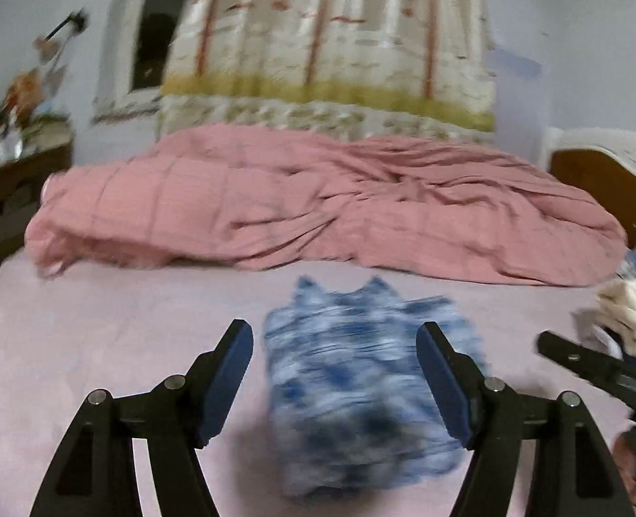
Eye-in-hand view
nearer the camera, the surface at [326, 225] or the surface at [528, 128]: the surface at [326, 225]
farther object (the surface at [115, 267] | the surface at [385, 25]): the surface at [385, 25]
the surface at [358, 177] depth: 698 mm
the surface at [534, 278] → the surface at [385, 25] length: 950 mm
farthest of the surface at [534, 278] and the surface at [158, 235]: the surface at [534, 278]
